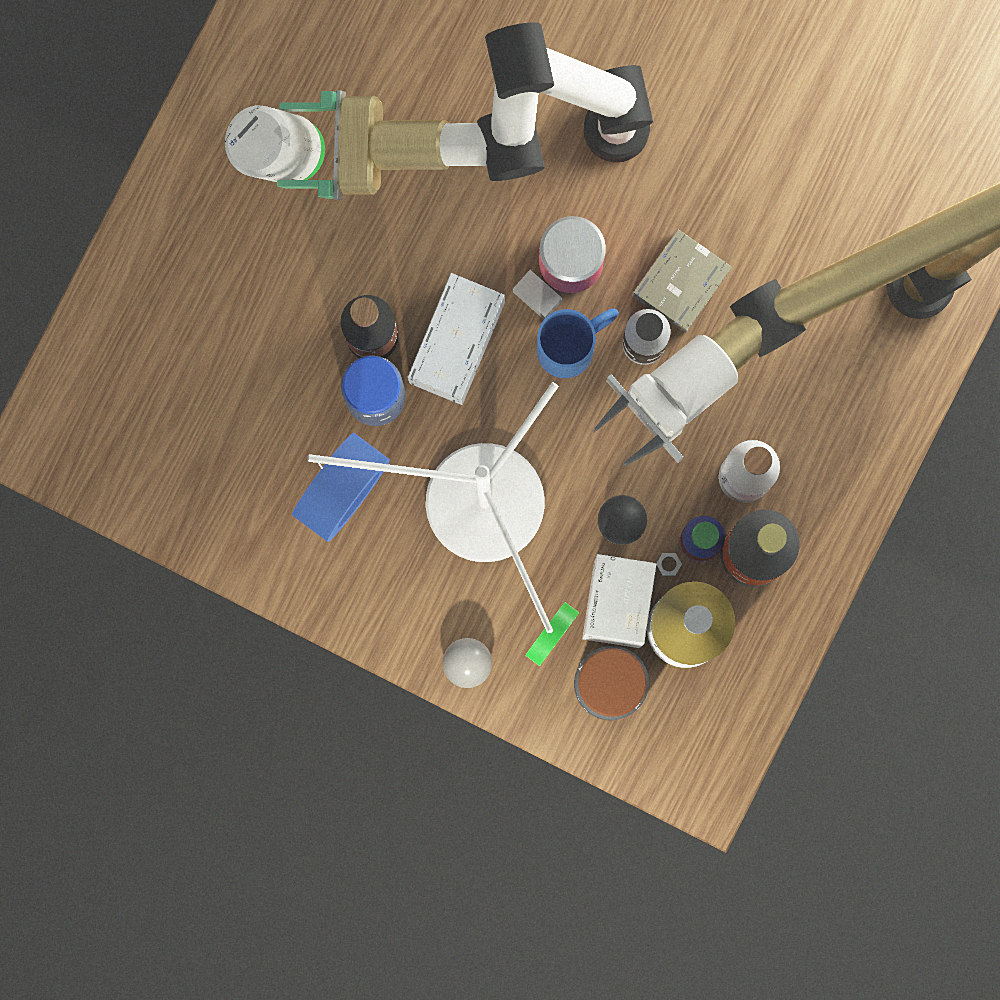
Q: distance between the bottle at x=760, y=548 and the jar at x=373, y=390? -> 0.48 m
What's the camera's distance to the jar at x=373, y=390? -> 3.99 m
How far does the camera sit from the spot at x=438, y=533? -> 4.10 m
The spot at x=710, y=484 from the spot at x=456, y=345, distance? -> 0.34 m
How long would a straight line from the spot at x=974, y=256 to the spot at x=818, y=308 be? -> 0.20 m
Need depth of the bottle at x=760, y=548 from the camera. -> 3.84 m
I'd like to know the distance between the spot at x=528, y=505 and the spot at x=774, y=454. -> 0.31 m
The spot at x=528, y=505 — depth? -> 4.10 m
